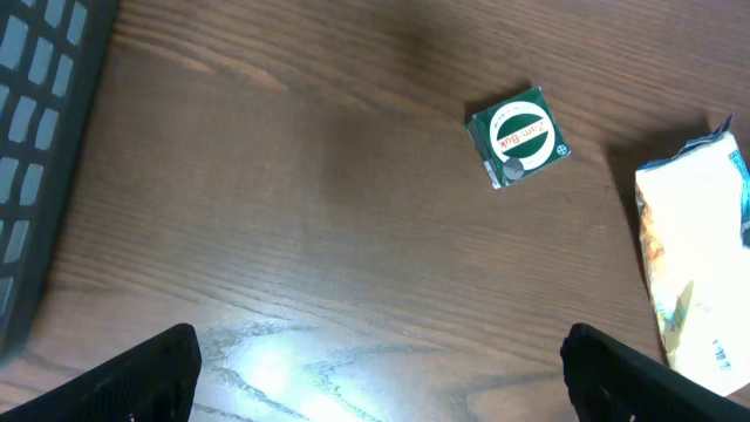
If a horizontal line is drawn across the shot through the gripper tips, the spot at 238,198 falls above it.
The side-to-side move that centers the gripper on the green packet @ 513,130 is 109 millimetres right.
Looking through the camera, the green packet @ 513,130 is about 306 millimetres away.
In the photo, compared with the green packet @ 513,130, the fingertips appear lower.
